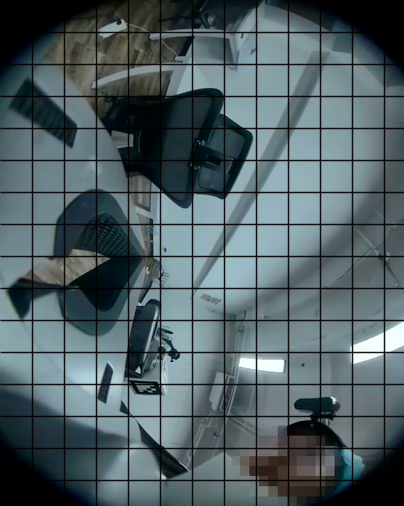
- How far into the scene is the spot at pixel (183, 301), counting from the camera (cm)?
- Around 349cm
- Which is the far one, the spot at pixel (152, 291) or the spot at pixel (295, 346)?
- The spot at pixel (152, 291)
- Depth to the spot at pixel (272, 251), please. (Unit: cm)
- Around 159cm
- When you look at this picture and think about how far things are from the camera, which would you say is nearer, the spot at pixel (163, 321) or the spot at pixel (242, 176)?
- The spot at pixel (242, 176)
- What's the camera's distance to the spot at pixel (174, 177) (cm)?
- Around 46cm
